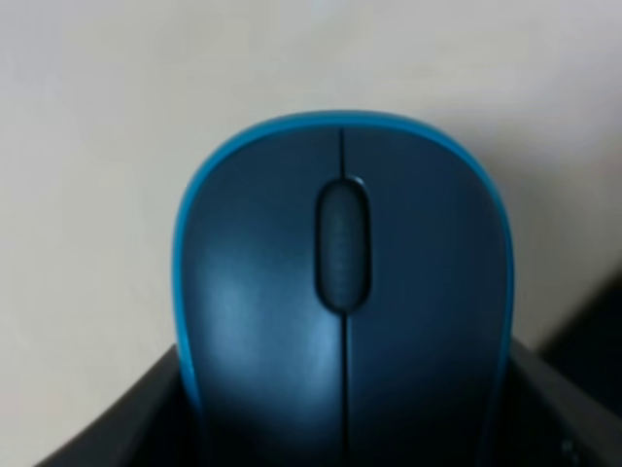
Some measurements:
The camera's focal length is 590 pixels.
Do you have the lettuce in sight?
No.
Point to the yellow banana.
I don't see the yellow banana anywhere in the frame.
